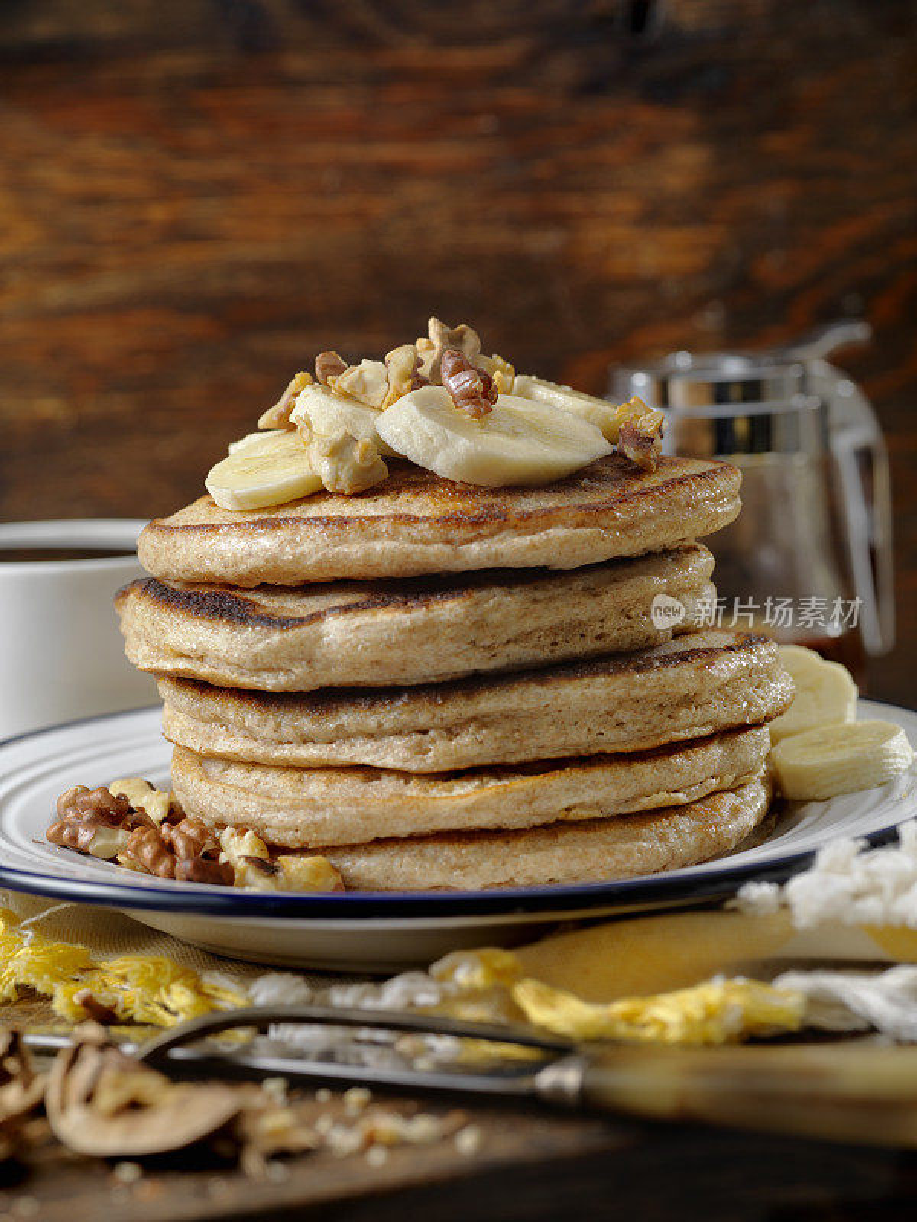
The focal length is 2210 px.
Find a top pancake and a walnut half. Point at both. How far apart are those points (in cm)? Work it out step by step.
Top pancake: pixel (445, 527), depth ≈ 37.4 cm
Walnut half: pixel (346, 462), depth ≈ 38.9 cm
Difference in the image plane ≈ 2.1 cm
Depth difference = 38.9 − 37.4 = 1.5 cm
Straight-line distance = √(difference in the image plane² + depth difference²) = √(2.1² + 1.5²) = 2.6 cm
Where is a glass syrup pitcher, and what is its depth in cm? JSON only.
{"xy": [790, 488], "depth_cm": 62.7}
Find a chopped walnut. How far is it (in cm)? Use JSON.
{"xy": [288, 874], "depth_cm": 37.9}
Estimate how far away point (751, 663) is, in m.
0.406
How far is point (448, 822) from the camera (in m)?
0.378
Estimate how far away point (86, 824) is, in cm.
41.1
